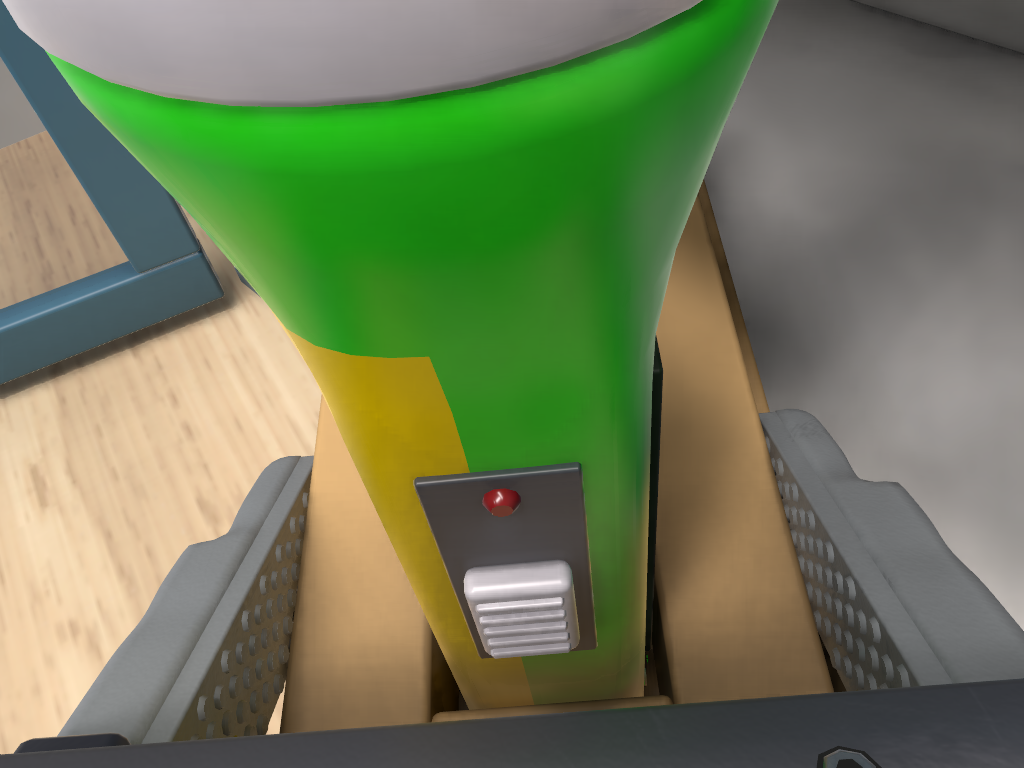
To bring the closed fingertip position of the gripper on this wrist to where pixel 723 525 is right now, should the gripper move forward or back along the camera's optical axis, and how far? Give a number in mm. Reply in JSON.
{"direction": "back", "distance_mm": 26}

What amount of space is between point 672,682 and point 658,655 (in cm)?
1.8

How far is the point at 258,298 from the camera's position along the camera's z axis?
0.941ft

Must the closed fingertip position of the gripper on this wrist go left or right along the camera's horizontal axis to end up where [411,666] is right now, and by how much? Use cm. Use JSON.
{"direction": "left", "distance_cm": 2.0}

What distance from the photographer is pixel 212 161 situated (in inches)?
1.78

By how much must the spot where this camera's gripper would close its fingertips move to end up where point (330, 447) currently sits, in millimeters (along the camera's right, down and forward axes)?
(-38, -7, -7)

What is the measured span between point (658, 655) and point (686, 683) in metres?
0.019

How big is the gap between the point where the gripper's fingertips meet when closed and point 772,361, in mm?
95

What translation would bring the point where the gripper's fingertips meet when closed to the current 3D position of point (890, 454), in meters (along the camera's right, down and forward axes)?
(0.086, -0.001, 0.045)

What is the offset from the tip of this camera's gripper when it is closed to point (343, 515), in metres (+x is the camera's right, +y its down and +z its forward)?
(-0.034, 0.004, -0.017)

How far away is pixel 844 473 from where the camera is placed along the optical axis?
0.433ft

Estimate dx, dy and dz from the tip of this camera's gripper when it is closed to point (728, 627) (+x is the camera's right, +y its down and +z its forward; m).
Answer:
(0.027, 0.018, -0.036)

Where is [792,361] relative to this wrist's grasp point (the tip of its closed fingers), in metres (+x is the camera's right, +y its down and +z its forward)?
(0.069, -0.024, 0.065)

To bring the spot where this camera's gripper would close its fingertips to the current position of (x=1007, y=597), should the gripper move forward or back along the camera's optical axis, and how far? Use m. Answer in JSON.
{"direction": "forward", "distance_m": 0.020}

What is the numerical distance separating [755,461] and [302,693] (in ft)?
0.265

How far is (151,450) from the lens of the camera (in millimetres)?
252

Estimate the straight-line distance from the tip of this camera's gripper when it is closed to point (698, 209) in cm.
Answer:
6.9

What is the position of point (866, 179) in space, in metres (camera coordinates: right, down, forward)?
(0.111, -0.064, 0.269)

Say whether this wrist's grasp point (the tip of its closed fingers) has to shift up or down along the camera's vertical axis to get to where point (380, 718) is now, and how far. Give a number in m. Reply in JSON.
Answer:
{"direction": "down", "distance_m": 0.030}

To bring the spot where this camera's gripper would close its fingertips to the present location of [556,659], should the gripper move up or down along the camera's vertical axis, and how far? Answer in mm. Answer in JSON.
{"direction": "down", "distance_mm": 18}
